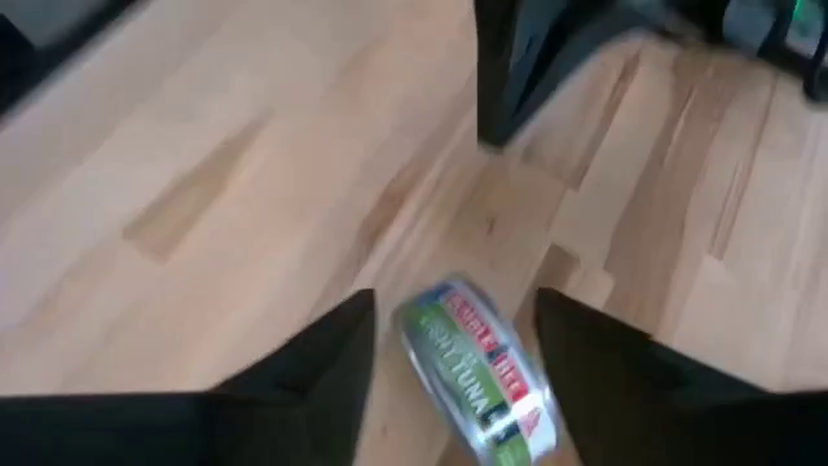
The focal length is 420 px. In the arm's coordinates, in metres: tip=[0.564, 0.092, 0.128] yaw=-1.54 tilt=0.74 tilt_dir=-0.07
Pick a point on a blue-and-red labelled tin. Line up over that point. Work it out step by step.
Blue-and-red labelled tin: at (484, 381)
Spot straight below the gripper: (421, 353)
Error right in the picture ≈ 0.016 m
Error up in the picture ≈ -0.017 m
Picture right, in the arm's axes = (cos(yaw), sin(yaw)) = (cos(-1.54), sin(-1.54)) = (0.031, -1.000)
Picture up, in the arm's axes = (-sin(yaw), cos(yaw)) = (1.000, 0.031)
Move = error right × picture right + error up × picture up = 0.016 × (0.031, -1.000) + (-0.017) × (1.000, 0.031) = (-0.017, -0.017) m
Goal = tip + move = (0.564, 0.092) + (-0.017, -0.017) = (0.547, 0.075) m
Length of the move = √((-0.017)² + (-0.017)²) = 0.024 m
Lined up before the move (within 0.02 m)? 0.024 ≥ 0.02, so no
